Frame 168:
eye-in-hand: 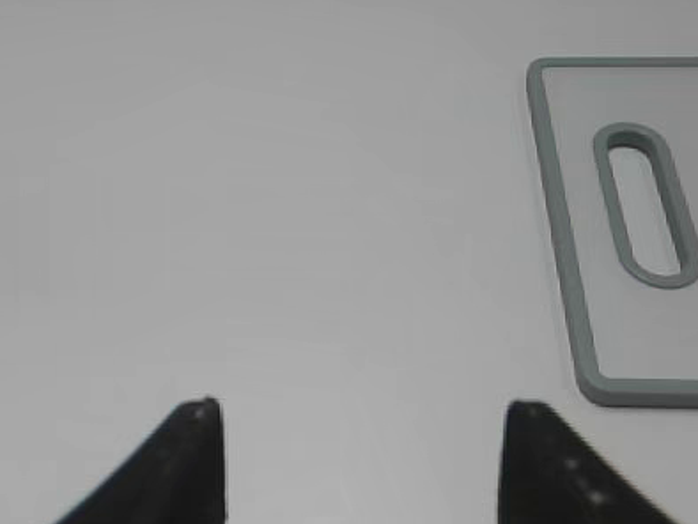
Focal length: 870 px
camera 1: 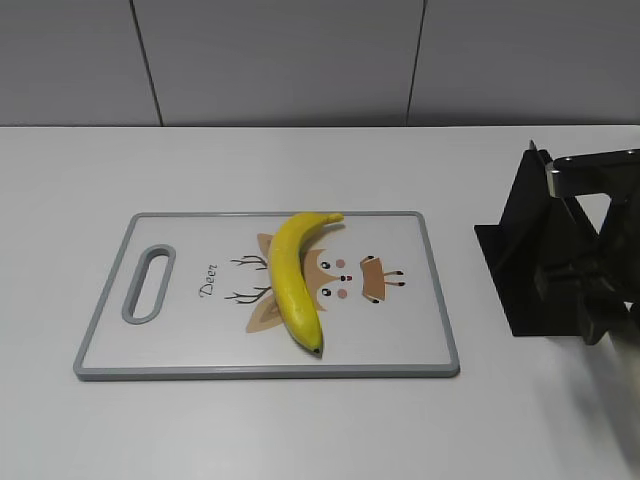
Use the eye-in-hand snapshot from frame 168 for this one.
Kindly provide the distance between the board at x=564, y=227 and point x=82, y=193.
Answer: 25.2 cm
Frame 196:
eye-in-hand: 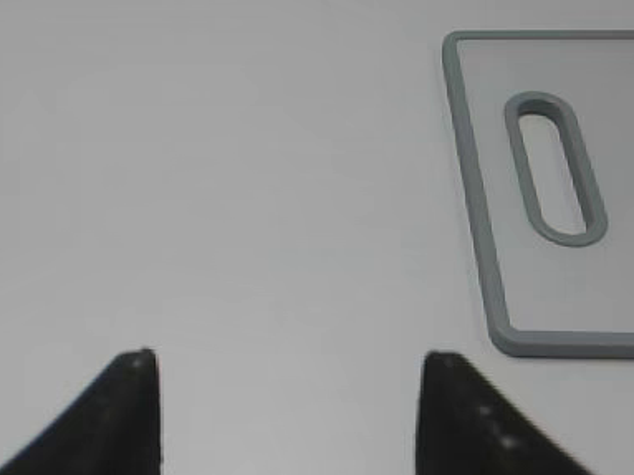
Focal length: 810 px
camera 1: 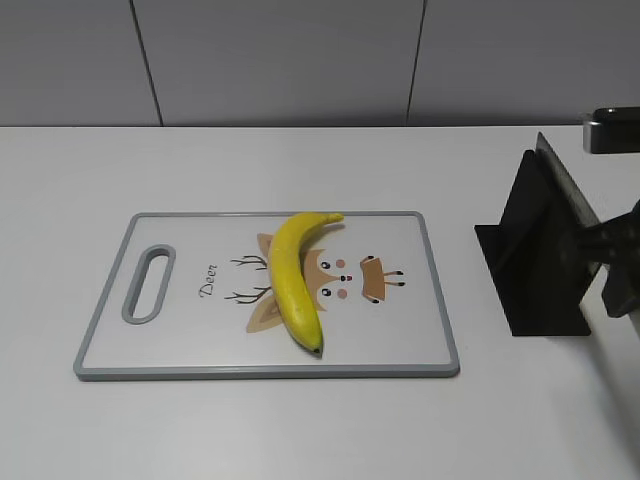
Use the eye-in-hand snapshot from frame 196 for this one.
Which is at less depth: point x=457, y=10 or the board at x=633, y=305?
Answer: The board at x=633, y=305
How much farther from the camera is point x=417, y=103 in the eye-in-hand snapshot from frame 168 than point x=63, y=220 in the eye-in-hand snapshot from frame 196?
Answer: 7.6 cm
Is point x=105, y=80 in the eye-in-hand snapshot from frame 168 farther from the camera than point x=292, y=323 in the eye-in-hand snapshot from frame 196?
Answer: Yep
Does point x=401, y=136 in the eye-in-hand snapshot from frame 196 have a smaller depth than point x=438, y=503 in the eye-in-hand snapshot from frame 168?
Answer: Nope
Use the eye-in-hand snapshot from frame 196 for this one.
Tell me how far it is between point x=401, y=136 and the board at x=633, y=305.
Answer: 15.3 cm
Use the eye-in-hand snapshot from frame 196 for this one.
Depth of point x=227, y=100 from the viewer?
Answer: 48.7 cm
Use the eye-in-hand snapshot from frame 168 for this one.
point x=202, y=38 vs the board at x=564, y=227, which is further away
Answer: Point x=202, y=38
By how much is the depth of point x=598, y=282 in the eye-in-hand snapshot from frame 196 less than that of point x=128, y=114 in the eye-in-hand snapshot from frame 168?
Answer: 9.5 cm
